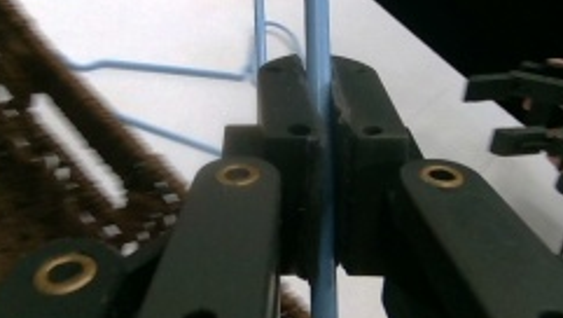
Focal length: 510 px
pixel (17, 286) range from camera = 2.4in
foreground pick, pixel (412, 59) vs pixel (120, 239) = pixel (120, 239)
pixel (99, 113) farther than pixel (402, 218) by = 6.0in
shallower of pixel (388, 78) and pixel (536, 71) = pixel (536, 71)
pixel (388, 78) ↔ pixel (17, 286) distance = 21.8in
measured distance pixel (536, 71) to pixel (99, 113) = 15.1in
